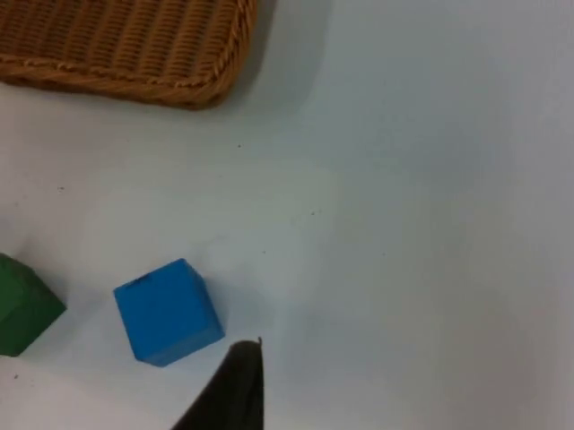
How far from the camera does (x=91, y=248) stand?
419mm

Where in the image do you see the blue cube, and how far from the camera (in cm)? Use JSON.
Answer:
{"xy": [169, 312], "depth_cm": 34.4}

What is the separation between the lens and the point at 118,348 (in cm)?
39.0

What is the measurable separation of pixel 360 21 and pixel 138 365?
1.071 feet

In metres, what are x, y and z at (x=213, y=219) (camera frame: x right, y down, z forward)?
(-0.055, -0.008, 0.415)

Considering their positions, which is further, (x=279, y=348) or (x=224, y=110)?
(x=224, y=110)

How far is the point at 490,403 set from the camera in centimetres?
34.9

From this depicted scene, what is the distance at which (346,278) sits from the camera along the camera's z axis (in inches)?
15.27

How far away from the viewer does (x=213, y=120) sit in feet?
1.462

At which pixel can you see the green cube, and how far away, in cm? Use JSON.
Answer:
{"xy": [25, 304], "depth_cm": 36.3}

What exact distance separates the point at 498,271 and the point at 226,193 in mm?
205

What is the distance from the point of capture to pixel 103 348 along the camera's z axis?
1.283 ft

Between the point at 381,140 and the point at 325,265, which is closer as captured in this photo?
the point at 325,265

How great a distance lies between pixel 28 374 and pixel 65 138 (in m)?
0.191

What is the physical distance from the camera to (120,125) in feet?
1.490

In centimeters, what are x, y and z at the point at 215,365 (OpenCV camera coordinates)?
(-4.8, 9.3, 37.7)

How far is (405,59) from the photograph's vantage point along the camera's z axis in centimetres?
44.5

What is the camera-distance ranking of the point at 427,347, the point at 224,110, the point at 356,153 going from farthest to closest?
the point at 224,110
the point at 356,153
the point at 427,347
